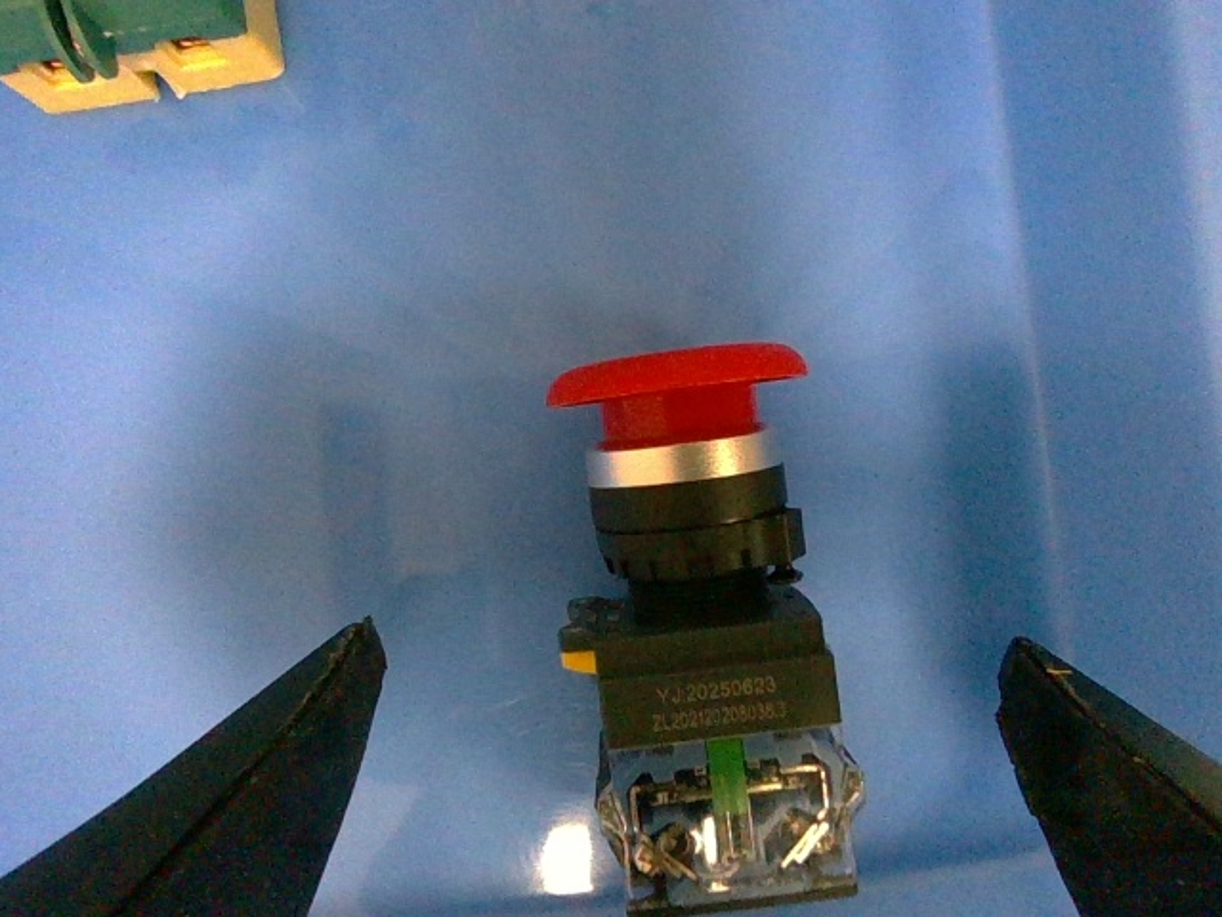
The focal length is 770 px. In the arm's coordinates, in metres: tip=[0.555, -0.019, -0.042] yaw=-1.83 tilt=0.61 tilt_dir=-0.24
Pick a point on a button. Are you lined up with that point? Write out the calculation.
Button: at (695, 629)
Going straight down, the gripper lands at: (677, 630)
Error right in the picture ≈ 0.002 m
Error up in the picture ≈ 0.001 m
Picture right, in the arm's axes = (cos(yaw), sin(yaw)) = (cos(-1.83), sin(-1.83)) = (-0.256, -0.967)
Picture up, in the arm's axes = (-sin(yaw), cos(yaw)) = (0.967, -0.256)
Move = error right * picture right + error up * picture up = 0.002 * (-0.256, -0.967) + 0.001 * (0.967, -0.256) = (0.000, -0.002) m
Target = tip + move = (0.555, -0.019) + (0.000, -0.002) = (0.555, -0.021) m
Length of the move = sqrt(0.000^2 + (-0.002)^2) = 0.002 m
Lined up (within 0.02 m)? 0.002 < 0.02, so yes
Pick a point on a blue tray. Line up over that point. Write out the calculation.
Blue tray: at (287, 384)
Going straight down, the gripper lands at: (677, 630)
Error right in the picture ≈ -0.068 m
Error up in the picture ≈ 0.038 m
Picture right, in the arm's axes = (cos(yaw), sin(yaw)) = (cos(-1.83), sin(-1.83)) = (-0.256, -0.967)
Picture up, in the arm's axes = (-sin(yaw), cos(yaw)) = (0.967, -0.256)
Move = error right * picture right + error up * picture up = -0.068 * (-0.256, -0.967) + 0.038 * (0.967, -0.256) = (0.054, 0.056) m
Target = tip + move = (0.555, -0.019) + (0.054, 0.056) = (0.609, 0.037) m
Length of the move = sqrt(0.054^2 + 0.056^2) = 0.078 m
Lined up to begin with (within 0.02 m)? 0.078 >= 0.02, so no
